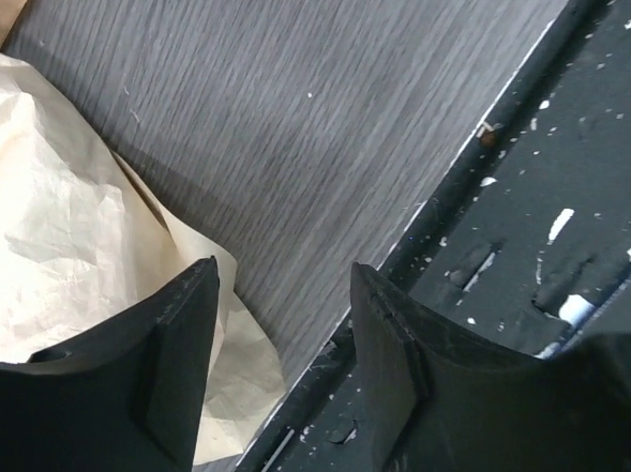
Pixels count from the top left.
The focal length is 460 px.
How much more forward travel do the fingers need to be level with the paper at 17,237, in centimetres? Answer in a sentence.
The approach depth from the fingertips to the paper at 17,237 is about 1.0 cm.
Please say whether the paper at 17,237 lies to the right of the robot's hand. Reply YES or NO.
NO.
